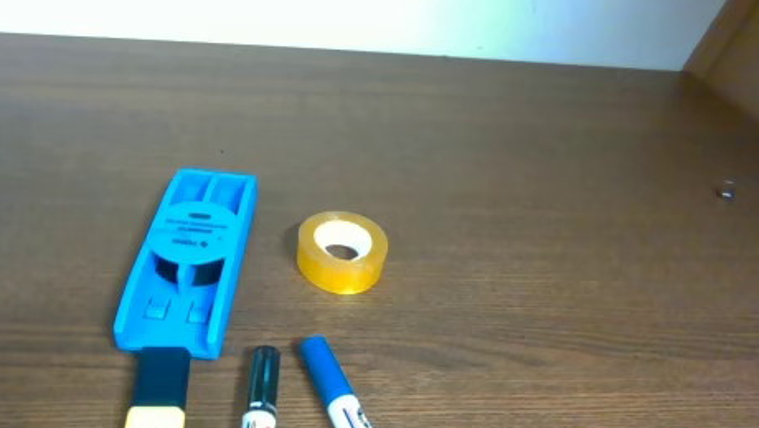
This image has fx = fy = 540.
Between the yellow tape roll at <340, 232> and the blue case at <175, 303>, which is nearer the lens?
the blue case

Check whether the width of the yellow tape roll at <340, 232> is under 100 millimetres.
yep

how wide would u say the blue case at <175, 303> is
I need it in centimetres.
5.6 centimetres

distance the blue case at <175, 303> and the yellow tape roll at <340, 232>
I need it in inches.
4.4 inches

